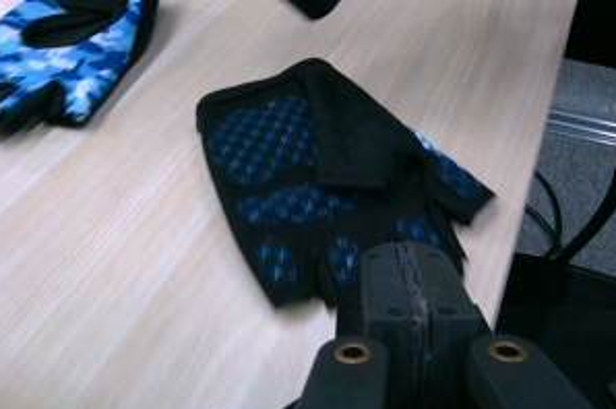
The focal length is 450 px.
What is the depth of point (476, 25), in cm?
24.9
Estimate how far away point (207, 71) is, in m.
0.230
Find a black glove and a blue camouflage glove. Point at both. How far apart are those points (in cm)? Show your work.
Black glove: pixel (337, 184), depth ≈ 16.4 cm
Blue camouflage glove: pixel (44, 65), depth ≈ 21.7 cm
Offset in the image plane ≈ 16.1 cm
Depth offset = 21.7 - 16.4 = 5.3 cm
Straight-line distance = √(offset in the image plane² + depth offset²) = √(16.1² + 5.3²) = 16.9 cm
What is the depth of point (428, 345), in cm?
7.4
